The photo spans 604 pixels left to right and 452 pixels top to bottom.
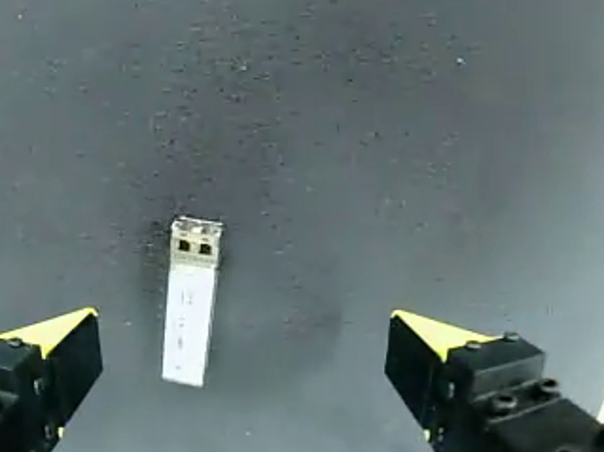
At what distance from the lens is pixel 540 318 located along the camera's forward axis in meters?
0.140

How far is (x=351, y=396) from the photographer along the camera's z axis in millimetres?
137

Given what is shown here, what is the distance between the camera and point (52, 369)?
0.231ft

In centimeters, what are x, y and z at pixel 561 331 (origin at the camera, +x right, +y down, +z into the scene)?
(11.4, 5.0, 14.3)

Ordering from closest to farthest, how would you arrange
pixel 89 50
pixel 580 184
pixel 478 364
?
pixel 478 364 < pixel 89 50 < pixel 580 184

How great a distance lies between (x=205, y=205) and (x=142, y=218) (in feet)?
0.067

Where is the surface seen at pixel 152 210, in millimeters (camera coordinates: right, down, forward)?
(-46, -4, 116)

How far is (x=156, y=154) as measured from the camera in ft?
0.368

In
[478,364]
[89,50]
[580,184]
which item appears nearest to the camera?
[478,364]

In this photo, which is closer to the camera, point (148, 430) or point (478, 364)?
point (478, 364)

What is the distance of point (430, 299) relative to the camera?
0.431 feet

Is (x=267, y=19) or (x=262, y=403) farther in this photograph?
(x=262, y=403)

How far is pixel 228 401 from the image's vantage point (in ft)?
0.435

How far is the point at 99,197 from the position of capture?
0.372 feet

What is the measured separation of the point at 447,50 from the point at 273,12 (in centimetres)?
5.7

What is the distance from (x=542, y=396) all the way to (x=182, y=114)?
0.395 feet

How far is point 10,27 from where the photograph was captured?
0.097 meters

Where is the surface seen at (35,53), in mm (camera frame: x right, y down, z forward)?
(-87, -55, 101)

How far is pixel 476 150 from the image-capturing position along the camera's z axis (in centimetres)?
12.2

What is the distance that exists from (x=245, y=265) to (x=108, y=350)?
0.060m

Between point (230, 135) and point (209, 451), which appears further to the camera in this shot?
point (209, 451)

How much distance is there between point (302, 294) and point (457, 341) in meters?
0.052

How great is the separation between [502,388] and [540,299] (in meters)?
0.083
